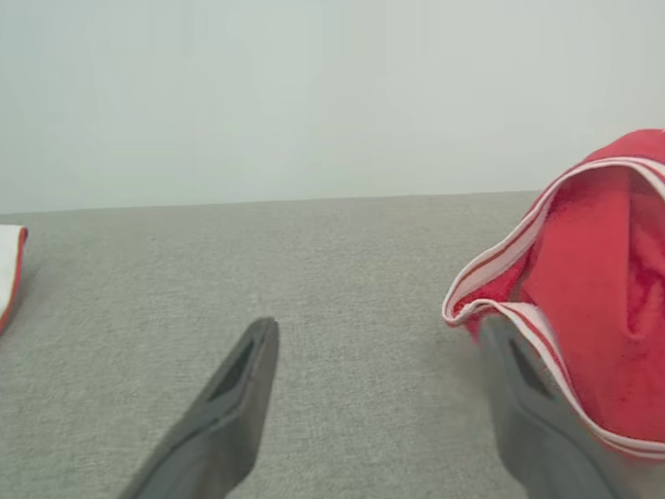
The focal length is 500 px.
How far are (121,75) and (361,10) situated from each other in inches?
10.54

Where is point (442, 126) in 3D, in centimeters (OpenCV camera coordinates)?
(14.0, -15.4, 64.9)

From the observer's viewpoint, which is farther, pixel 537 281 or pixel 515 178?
pixel 515 178

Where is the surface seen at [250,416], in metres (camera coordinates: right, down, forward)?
(-0.014, 0.029, 0.086)

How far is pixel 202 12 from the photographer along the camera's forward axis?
568mm

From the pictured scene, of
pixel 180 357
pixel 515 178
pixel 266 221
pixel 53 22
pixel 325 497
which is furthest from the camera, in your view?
pixel 515 178

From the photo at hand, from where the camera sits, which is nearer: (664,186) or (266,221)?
(664,186)

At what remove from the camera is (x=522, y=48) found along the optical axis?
62.5 cm

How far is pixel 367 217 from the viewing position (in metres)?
0.422

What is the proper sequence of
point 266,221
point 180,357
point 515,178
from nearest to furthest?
point 180,357 → point 266,221 → point 515,178

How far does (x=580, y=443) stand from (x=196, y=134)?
599mm

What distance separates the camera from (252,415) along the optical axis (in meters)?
0.087

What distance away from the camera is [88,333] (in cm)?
27.5

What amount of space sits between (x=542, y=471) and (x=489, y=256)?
0.552ft

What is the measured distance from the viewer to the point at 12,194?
613mm

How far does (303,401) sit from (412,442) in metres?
0.054

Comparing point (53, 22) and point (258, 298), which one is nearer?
point (258, 298)

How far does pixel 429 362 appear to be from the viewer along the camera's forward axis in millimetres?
251

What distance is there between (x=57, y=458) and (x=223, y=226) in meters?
0.223

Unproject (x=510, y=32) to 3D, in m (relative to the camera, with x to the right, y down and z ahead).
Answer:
(0.212, -0.256, 0.616)

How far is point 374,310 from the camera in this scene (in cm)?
29.0

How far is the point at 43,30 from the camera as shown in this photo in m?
0.556

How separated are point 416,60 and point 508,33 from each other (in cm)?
11.5
